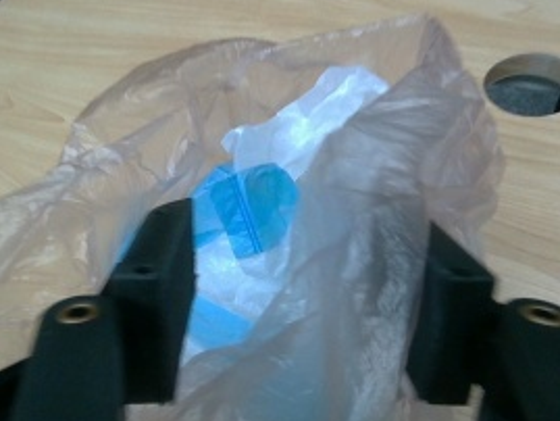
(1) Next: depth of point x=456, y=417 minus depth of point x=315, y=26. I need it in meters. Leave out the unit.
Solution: -0.150
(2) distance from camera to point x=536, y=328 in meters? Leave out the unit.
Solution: 0.068
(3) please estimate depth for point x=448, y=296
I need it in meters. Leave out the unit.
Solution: 0.074
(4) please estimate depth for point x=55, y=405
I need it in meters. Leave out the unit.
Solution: 0.049
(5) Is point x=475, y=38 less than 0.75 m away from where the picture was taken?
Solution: yes
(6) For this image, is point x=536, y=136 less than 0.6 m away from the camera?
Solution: yes
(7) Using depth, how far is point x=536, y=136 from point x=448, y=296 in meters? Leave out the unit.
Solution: 0.223
